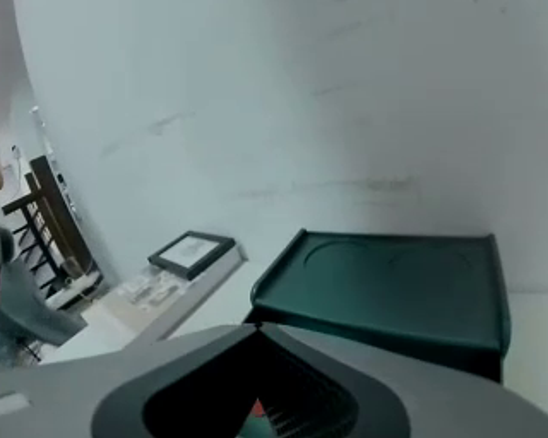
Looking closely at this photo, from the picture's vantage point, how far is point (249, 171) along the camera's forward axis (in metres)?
0.378

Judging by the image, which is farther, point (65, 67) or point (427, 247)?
point (65, 67)

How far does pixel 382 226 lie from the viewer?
0.997 ft

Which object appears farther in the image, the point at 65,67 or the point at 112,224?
the point at 112,224

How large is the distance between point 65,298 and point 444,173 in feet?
10.684

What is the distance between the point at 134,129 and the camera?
19.59 inches

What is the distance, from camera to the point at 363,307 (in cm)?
22.9

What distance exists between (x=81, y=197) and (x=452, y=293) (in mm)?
1263

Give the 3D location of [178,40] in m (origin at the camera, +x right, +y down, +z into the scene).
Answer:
(-0.145, -0.274, 0.329)

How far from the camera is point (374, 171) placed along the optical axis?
27.9 cm

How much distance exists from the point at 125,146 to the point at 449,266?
2.157 feet

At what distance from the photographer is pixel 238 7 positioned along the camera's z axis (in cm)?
26.0

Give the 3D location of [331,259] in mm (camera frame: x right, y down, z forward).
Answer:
(68, 48, 301)

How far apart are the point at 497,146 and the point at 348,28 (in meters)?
0.187

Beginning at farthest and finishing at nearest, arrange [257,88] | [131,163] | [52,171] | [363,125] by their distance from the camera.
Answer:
1. [52,171]
2. [131,163]
3. [257,88]
4. [363,125]

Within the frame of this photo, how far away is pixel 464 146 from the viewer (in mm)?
216

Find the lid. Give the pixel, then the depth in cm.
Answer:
(391, 283), 24.2 cm

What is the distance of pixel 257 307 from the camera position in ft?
0.896
